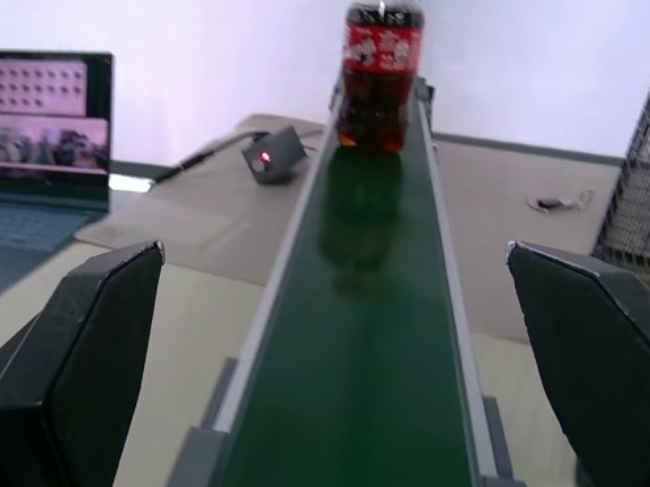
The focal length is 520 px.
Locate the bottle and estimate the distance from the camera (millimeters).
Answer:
[380,50], 377 millimeters

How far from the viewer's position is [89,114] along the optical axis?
73.9 cm

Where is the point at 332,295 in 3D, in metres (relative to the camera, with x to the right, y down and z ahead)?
(0.003, 0.024, 0.248)

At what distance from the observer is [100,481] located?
7.0 cm

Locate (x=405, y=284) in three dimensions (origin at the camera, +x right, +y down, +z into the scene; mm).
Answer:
(39, 20, 257)

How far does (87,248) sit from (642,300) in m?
0.434

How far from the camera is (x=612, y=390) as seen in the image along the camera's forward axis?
0.075 meters

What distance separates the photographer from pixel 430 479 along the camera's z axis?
6.67 inches

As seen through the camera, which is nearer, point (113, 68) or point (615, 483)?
point (615, 483)

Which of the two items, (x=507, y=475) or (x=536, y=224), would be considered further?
(x=536, y=224)

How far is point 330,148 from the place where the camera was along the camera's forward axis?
17.23 inches

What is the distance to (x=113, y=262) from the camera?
0.084 m

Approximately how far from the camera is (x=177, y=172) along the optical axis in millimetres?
588

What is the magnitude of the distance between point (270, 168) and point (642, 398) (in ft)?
1.534

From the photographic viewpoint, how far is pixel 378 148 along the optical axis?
0.414 meters

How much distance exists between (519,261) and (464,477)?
101 millimetres

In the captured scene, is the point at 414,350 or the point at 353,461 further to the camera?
the point at 414,350

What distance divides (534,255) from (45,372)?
81mm
